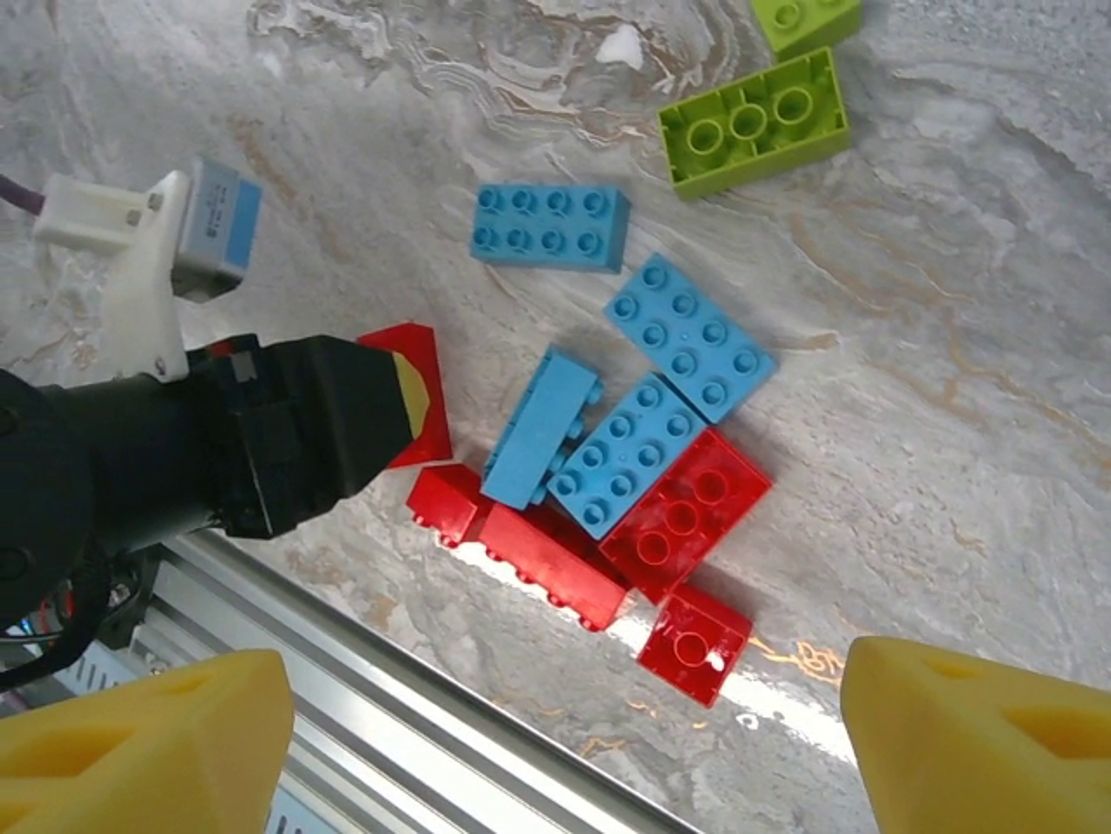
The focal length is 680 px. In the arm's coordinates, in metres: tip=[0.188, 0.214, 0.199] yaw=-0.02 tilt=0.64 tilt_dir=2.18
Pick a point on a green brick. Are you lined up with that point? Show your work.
Green brick: at (776, 120)
Going straight down, the gripper lands at: (754, 534)
Error right in the image ≈ 0.016 m
Error up in the image ≈ 0.153 m
Image right, in the arm's axes = (cos(yaw), sin(yaw)) = (cos(-0.02), sin(-0.02)) = (1.000, -0.020)
Image up, in the arm's axes = (-sin(yaw), cos(yaw)) = (0.020, 1.000)
Move = error right × image right + error up × image up = 0.016 × (1.000, -0.020) + 0.153 × (0.020, 1.000) = (0.019, 0.153) m
New position = tip + move = (0.188, 0.214) + (0.019, 0.153) = (0.207, 0.367) m
Length of the move = √(0.019² + 0.153²) = 0.154 m
Lined up (within 0.02 m)? 0.154 ≥ 0.02, so no
